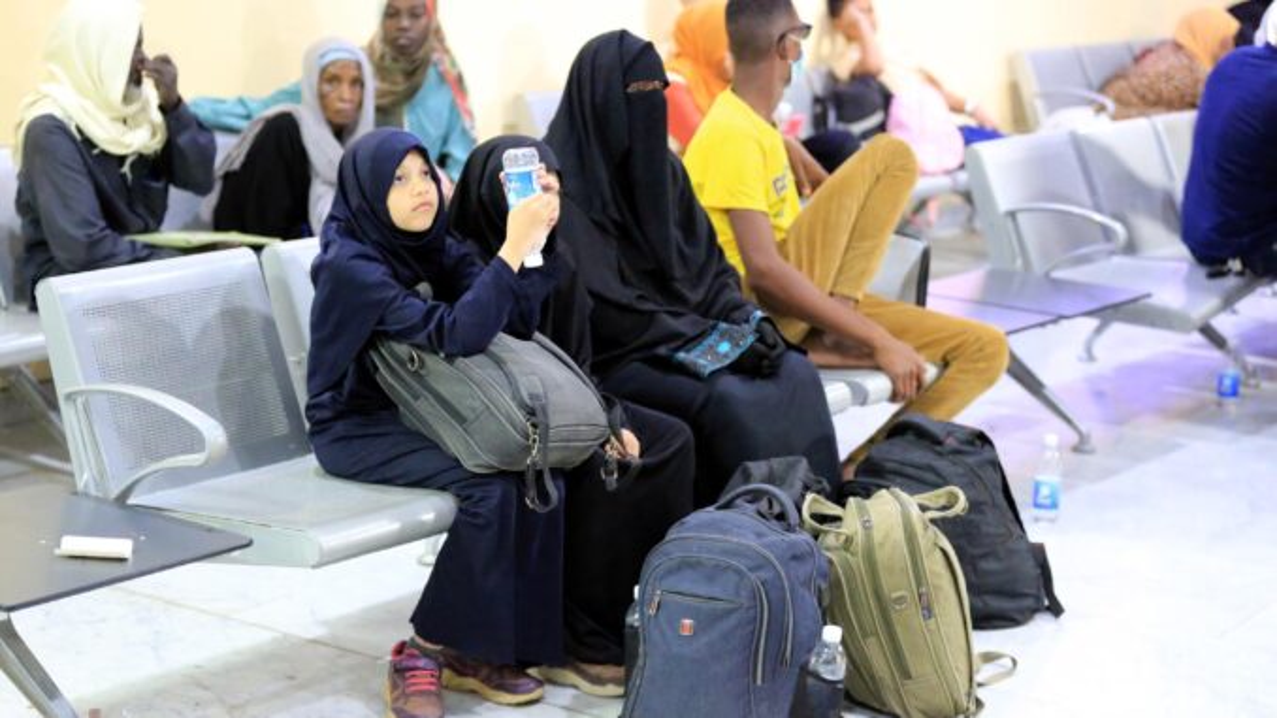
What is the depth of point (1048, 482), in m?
4.316
